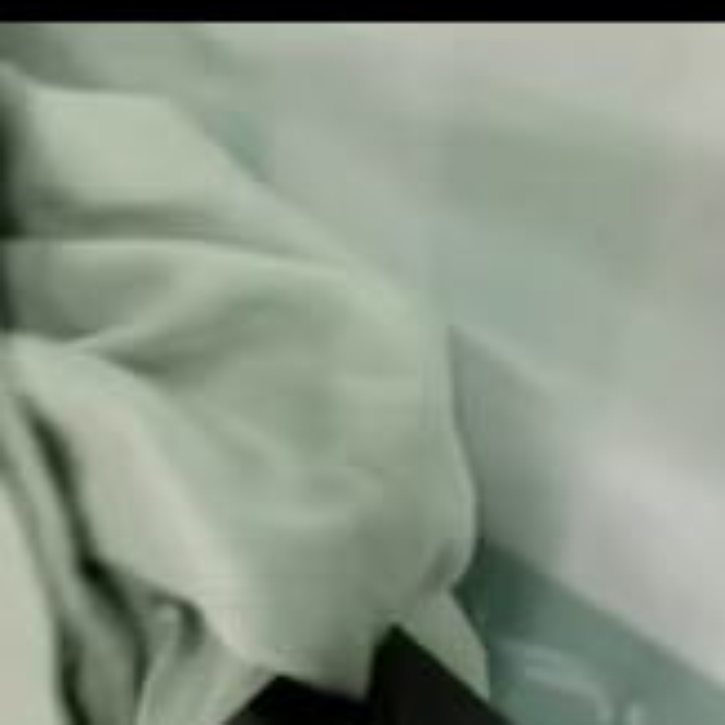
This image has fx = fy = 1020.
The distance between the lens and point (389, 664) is 165 mm.
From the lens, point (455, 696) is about 152 mm away.
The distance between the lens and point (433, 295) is 185 mm.
